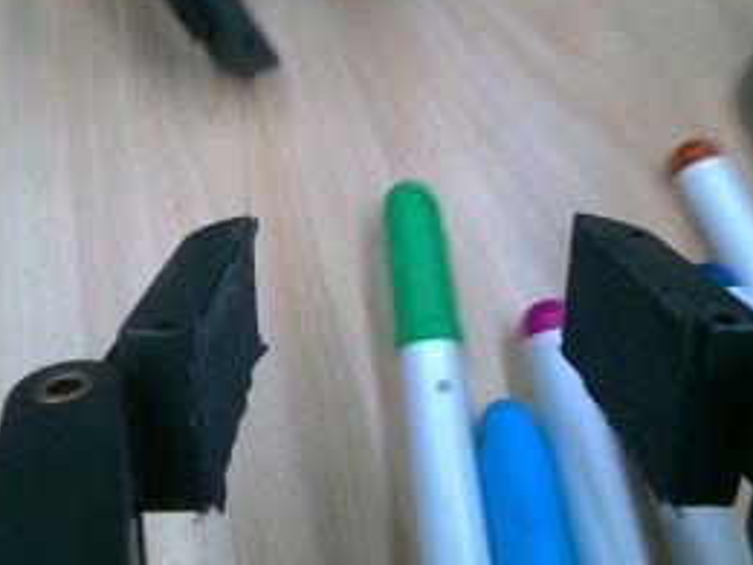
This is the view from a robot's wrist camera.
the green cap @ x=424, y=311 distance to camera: 15.4 cm
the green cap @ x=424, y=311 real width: 1.5 cm
